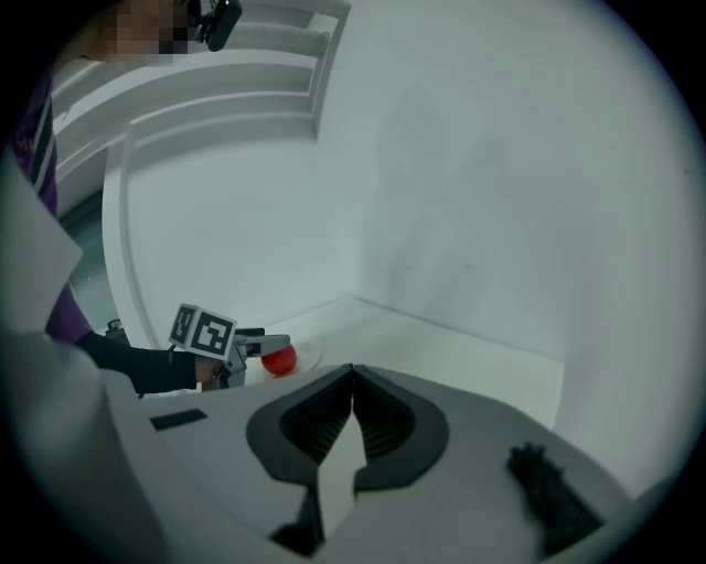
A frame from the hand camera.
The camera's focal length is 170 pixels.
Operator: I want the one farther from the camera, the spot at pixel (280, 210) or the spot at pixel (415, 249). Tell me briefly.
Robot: the spot at pixel (280, 210)
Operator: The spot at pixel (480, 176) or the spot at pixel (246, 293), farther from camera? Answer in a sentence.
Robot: The spot at pixel (246, 293) is further away.
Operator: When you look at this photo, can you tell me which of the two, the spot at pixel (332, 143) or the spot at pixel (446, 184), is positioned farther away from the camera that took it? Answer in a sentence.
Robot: The spot at pixel (332, 143) is farther.
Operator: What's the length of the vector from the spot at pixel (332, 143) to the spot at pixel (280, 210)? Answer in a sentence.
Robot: It's about 36.6 cm.
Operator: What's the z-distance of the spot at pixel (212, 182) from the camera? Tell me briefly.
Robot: About 49.3 cm from the camera.
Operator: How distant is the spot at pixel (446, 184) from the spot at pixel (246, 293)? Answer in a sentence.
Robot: My estimate is 76.6 cm.
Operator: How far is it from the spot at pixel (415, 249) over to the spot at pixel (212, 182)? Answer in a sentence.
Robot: They're about 80.4 cm apart.
